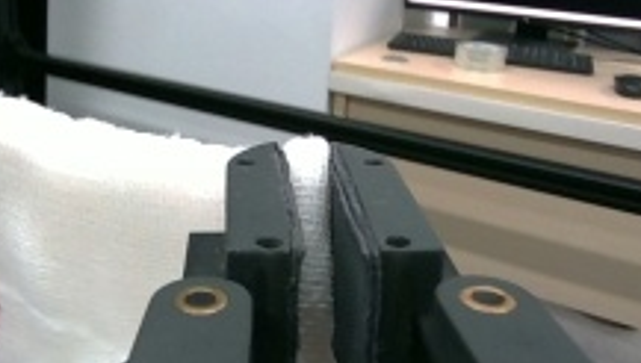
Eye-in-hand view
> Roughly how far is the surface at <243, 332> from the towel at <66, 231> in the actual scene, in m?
Somewhere around 0.082 m.
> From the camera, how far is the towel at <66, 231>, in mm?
Its depth is about 132 mm.
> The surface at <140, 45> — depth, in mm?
About 1528 mm.
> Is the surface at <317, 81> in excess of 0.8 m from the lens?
Yes
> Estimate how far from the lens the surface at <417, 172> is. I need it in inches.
It's about 54.9 in away.
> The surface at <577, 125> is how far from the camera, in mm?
The camera is 1172 mm from the surface at <577, 125>.
